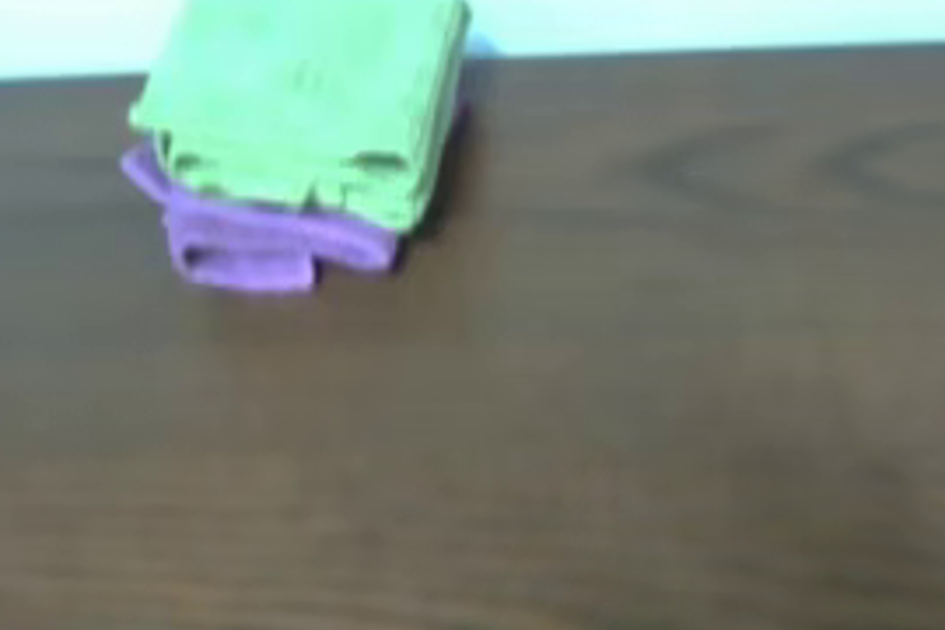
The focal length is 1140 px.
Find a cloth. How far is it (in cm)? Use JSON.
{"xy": [295, 106], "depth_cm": 48.5}
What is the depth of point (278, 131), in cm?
47.6
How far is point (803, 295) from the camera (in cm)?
48.5
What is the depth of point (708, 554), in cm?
40.6
